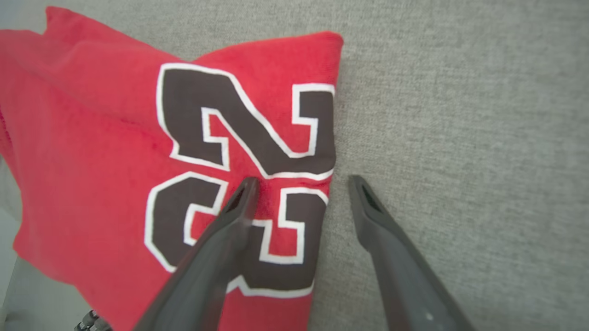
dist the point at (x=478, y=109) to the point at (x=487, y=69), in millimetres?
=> 16 millimetres
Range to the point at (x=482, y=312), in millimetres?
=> 76 millimetres
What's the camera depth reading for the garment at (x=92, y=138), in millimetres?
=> 125 millimetres
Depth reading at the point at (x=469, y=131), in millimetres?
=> 84 millimetres
